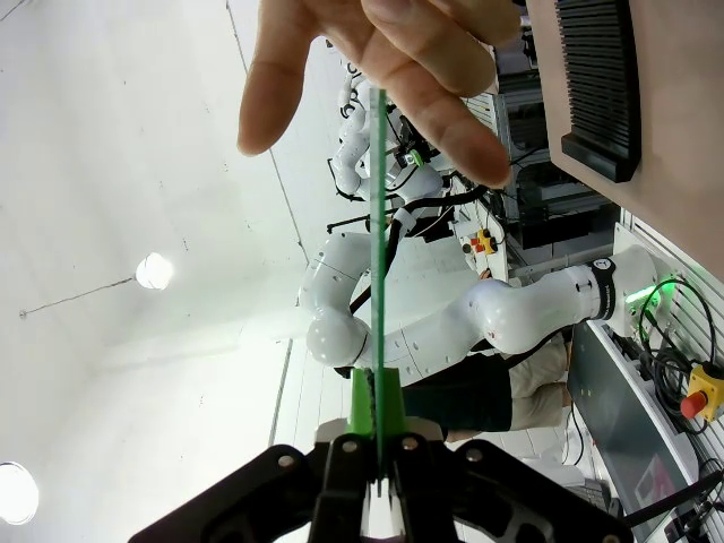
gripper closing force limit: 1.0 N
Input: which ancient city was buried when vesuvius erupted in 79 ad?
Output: pompeii
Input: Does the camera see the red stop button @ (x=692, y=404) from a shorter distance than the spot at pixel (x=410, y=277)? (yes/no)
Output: yes
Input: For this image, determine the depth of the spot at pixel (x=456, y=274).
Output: 4.54 metres
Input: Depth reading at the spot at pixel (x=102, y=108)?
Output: 3.89 metres
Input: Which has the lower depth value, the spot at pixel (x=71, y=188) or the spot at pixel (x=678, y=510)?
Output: the spot at pixel (x=678, y=510)
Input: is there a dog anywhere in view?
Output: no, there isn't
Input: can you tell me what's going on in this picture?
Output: a gripper with green pads is holding a thin clear sheet edge-on near a person's hand, with white robot arms in a lab behind it.
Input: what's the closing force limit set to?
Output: 1.0 N
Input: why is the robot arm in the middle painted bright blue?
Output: it isn't blue, the arm is white.
